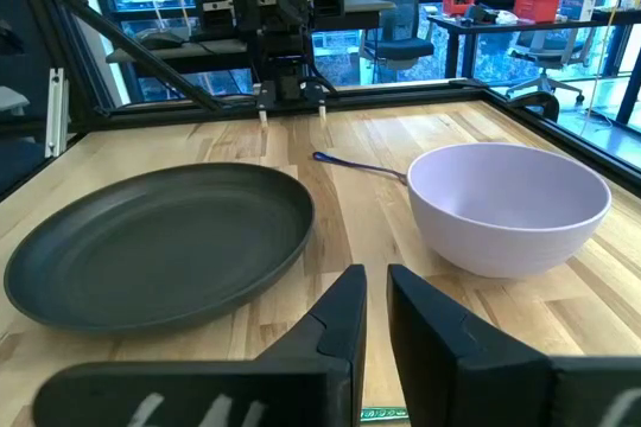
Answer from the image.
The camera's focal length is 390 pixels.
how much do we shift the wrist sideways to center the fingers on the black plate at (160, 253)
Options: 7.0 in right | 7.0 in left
7.0 in left
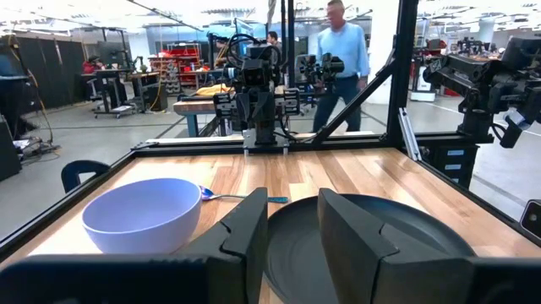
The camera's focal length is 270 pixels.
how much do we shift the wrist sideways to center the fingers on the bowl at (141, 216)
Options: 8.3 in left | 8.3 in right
8.3 in left
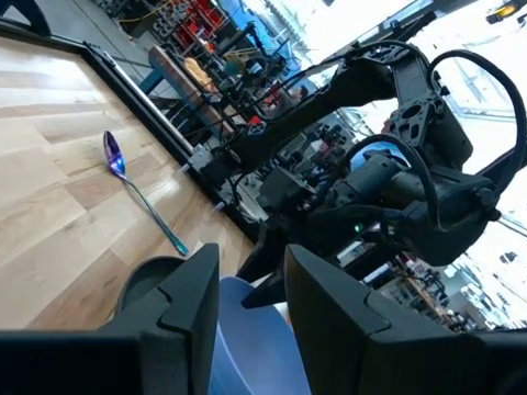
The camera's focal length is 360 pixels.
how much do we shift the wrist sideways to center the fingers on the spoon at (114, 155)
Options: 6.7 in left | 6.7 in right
6.7 in left
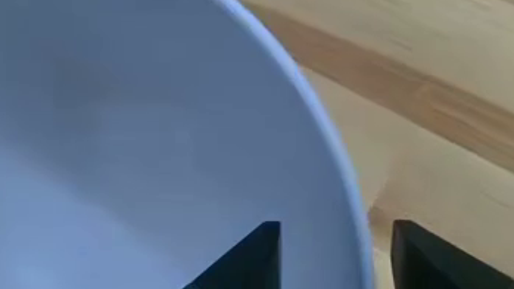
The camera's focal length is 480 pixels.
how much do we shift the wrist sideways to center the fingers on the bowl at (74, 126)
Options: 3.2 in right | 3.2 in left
3.2 in left
